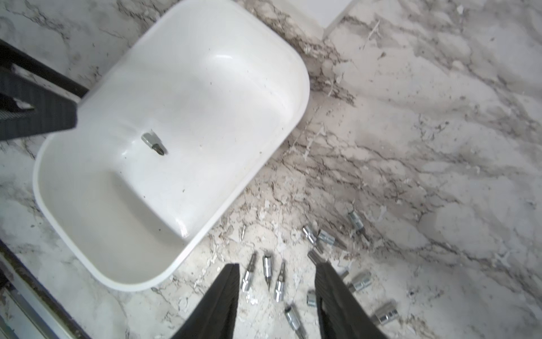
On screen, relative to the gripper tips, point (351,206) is higher.
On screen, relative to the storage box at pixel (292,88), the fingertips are lower.
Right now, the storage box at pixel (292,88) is 17.0 cm from the gripper tips.
